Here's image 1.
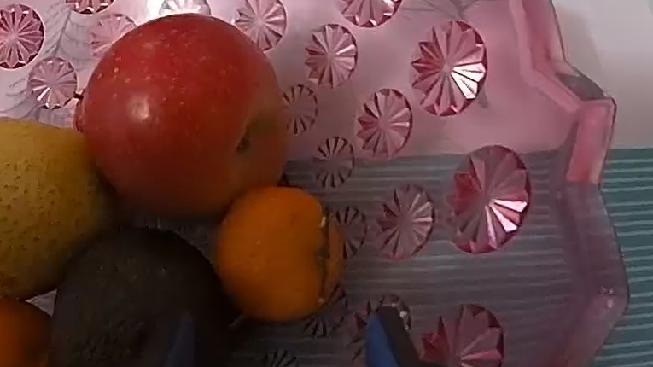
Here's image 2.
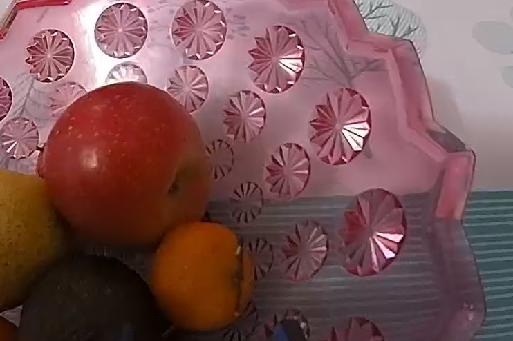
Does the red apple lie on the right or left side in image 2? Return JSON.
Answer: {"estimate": "left"}
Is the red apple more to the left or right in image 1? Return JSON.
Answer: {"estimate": "left"}
